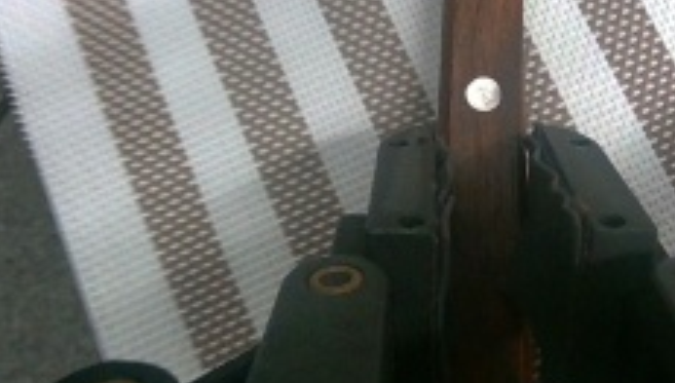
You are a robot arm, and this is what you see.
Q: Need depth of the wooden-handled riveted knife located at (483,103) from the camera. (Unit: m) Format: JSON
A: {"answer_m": 0.094}
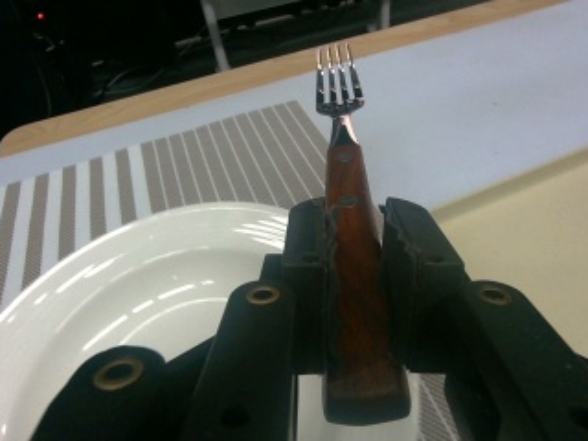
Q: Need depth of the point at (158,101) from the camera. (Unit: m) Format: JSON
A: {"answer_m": 0.463}
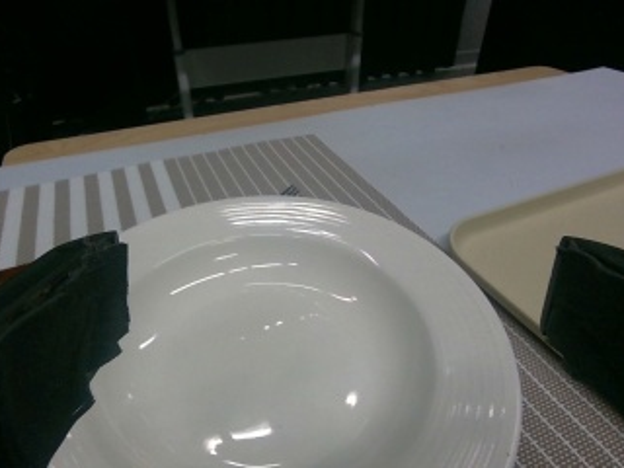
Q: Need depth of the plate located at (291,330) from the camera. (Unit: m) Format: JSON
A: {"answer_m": 0.220}
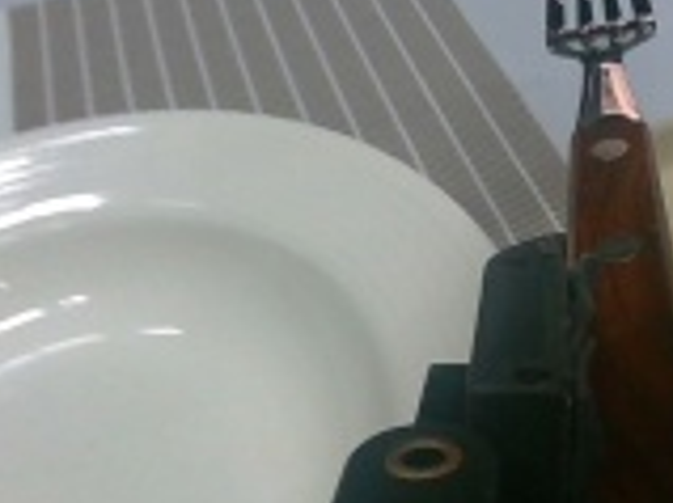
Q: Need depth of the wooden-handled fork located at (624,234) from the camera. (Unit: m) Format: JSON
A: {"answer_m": 0.129}
